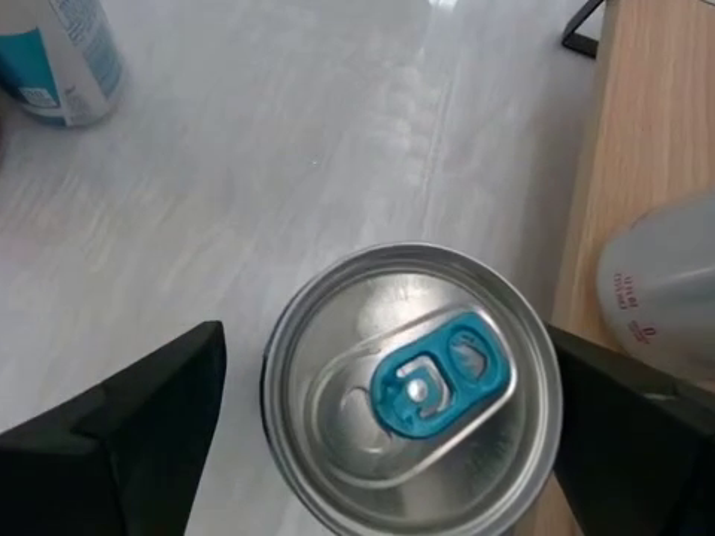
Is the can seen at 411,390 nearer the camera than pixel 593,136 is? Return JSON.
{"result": true}
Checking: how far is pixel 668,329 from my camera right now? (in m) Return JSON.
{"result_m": 0.16}
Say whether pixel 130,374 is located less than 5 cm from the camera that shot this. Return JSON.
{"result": false}
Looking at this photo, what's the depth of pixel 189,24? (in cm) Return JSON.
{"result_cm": 24}
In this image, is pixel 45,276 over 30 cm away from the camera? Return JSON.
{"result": false}
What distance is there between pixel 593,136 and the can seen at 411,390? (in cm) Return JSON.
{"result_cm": 18}
